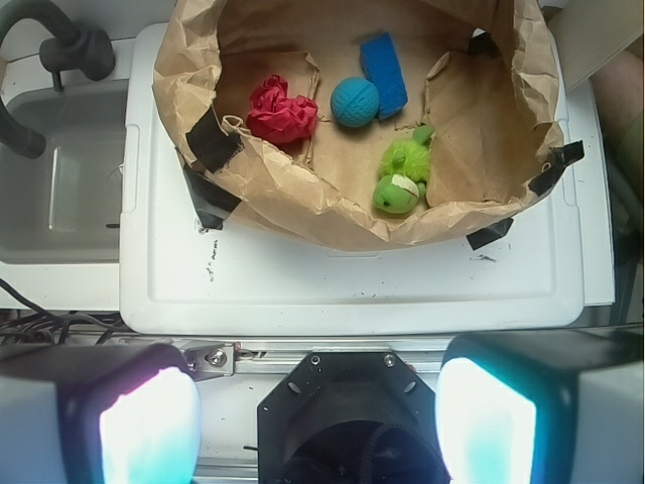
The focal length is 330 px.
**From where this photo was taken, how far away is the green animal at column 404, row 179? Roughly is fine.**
26 cm

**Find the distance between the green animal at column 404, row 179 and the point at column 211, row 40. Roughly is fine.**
17 cm

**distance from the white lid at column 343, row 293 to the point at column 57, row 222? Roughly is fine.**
28 cm

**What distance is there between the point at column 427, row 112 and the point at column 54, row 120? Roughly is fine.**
37 cm

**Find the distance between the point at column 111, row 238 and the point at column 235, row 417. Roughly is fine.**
20 cm

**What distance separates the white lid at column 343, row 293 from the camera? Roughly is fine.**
28 cm

